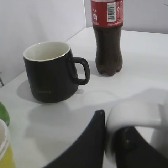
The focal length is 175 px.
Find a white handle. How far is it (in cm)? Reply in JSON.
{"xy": [134, 112], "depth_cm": 8.9}
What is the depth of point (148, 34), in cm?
60.2
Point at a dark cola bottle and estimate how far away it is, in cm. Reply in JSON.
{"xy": [107, 36], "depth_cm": 34.5}
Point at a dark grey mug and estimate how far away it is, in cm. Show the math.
Position in the image: (50, 72)
Endpoints: (28, 77), (87, 63)
Size in pixels = √((87 - 28)² + (77 - 63)²) = 61 px
Real size ≈ 10.7 cm
Depth = focal length × real size / size in pixels = 175 × 10.7 / 61 = 30.7 cm
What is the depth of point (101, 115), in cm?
10.7
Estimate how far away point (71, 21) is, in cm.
58.3
